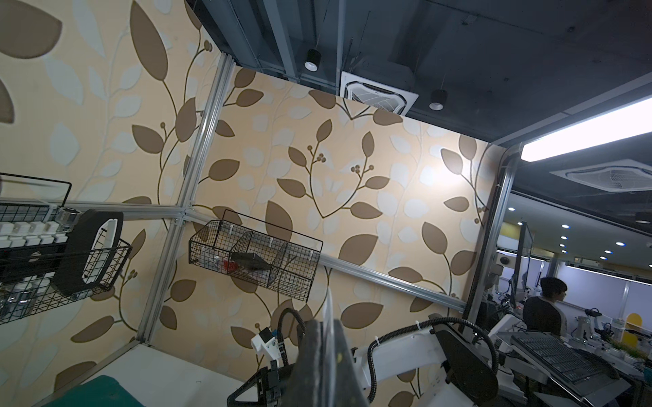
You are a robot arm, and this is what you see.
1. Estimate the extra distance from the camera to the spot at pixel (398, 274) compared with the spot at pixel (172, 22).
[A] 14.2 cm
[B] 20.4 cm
[B]
